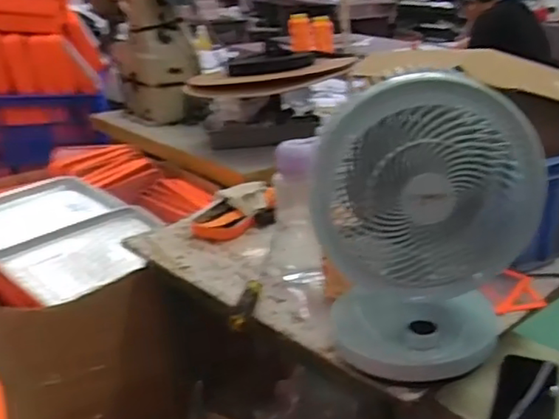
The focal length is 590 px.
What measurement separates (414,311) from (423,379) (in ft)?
0.24

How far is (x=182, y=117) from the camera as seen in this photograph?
5.260 ft

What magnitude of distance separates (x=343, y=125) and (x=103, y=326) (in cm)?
58.2

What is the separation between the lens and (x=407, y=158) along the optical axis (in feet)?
1.75

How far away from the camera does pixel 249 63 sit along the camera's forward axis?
133.9 cm

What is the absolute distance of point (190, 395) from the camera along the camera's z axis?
109.5 cm

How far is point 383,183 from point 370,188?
13 millimetres

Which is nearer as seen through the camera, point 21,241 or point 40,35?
point 21,241

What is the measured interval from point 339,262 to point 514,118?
0.22 m

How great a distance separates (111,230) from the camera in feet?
3.58

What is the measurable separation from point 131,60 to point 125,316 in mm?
870

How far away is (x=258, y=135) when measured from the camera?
4.660 ft

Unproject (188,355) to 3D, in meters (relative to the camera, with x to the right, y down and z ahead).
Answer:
(-0.151, 0.255, 1.070)

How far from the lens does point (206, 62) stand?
259.7cm

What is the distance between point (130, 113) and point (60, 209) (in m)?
0.60

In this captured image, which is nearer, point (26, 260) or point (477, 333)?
point (477, 333)

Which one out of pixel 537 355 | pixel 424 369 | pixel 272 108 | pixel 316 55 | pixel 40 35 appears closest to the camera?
pixel 424 369

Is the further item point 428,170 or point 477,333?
point 477,333

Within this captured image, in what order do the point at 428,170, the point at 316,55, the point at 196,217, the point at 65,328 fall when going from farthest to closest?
the point at 316,55, the point at 196,217, the point at 65,328, the point at 428,170

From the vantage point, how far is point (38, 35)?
1.86 metres

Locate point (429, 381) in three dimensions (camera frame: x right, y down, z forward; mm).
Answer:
(160, 185, 606)

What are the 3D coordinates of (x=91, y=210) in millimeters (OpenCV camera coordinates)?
(-320, 6, 1151)

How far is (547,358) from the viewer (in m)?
0.68
